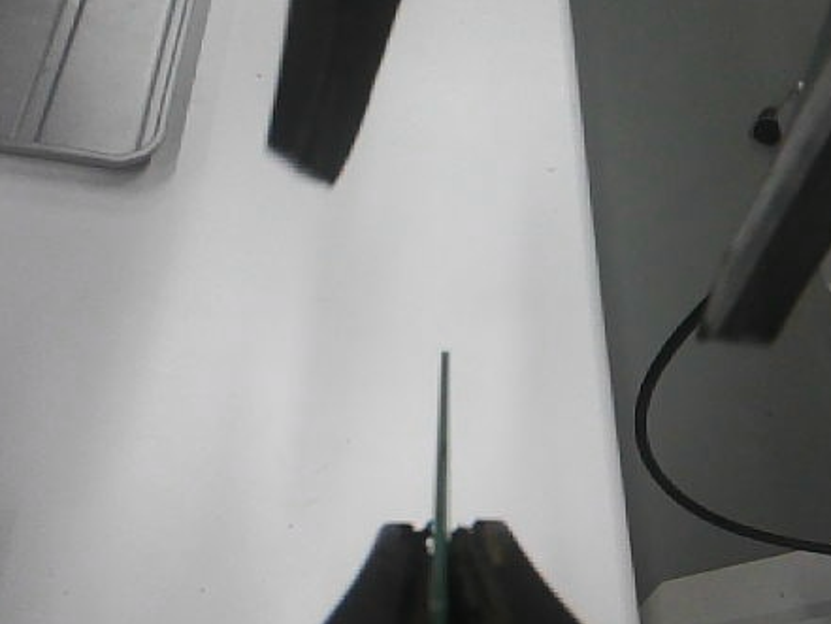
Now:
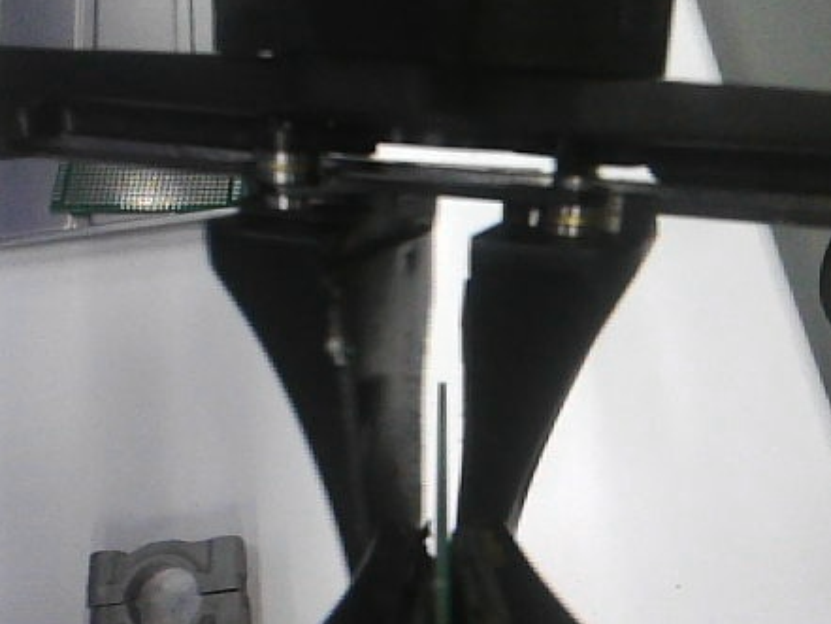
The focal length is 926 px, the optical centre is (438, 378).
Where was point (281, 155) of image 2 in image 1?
moved
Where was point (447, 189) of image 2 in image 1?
moved
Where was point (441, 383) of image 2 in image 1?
[245, 378]
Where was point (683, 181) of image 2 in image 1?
moved
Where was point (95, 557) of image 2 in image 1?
out of view
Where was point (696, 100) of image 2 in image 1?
moved
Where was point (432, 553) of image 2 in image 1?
on the gripper
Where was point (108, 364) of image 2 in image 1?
out of view
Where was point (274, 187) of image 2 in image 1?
moved
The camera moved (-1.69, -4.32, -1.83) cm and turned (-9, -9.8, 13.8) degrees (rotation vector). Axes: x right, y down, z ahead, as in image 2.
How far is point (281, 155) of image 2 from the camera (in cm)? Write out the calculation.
Same point in image 1: it moved, so can't triangulate
Depth ~ 13.2 cm
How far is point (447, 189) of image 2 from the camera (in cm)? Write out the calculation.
Same point in image 1: it moved, so can't triangulate
Depth ~ 14.5 cm
